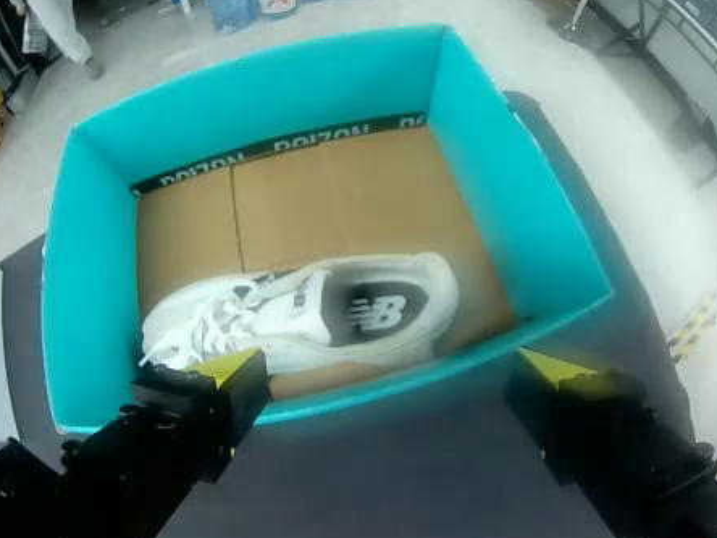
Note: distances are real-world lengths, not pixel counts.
The straight-line distance between the spot at pixel x=622, y=28 and the spot at pixel x=482, y=100 is 292.3 cm.
The camera sees the spot at pixel x=536, y=283 at a depth of 26.8 cm.
The spot at pixel x=635, y=136 lies at roughly 133.2 cm from the camera.
